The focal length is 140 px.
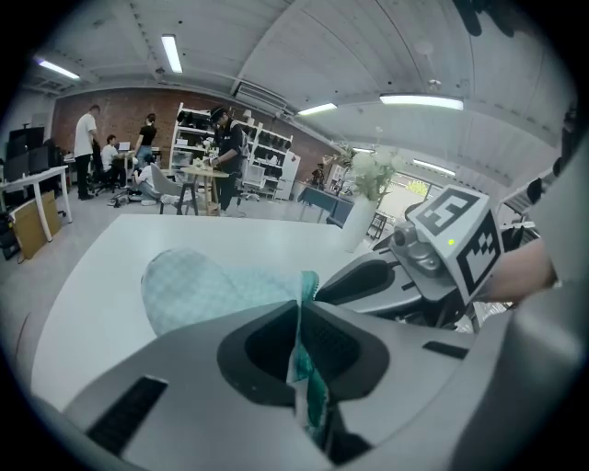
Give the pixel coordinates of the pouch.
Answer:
(198,290)

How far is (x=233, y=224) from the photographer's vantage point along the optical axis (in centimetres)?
36.9

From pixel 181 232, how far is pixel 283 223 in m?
0.313

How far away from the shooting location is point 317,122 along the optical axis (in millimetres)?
3718

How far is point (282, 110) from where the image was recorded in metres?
3.057

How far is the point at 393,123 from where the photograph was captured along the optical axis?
2298mm

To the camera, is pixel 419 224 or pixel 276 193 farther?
pixel 276 193

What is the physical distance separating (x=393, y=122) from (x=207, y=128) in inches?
166.84

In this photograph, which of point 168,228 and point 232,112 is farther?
point 232,112

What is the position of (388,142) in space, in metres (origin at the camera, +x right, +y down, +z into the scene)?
(2.734, -2.791, 3.265)

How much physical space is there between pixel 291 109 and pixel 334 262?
182.11 inches

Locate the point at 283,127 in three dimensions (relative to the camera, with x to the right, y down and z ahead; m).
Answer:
(-0.407, -3.234, 3.551)

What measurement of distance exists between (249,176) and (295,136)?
2096 mm

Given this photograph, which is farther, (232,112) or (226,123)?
(232,112)

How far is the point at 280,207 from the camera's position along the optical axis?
11.992ft

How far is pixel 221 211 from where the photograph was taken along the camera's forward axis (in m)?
2.016

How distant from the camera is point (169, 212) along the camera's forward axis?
165.6 cm

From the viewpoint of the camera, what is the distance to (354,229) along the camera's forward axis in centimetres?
40.3
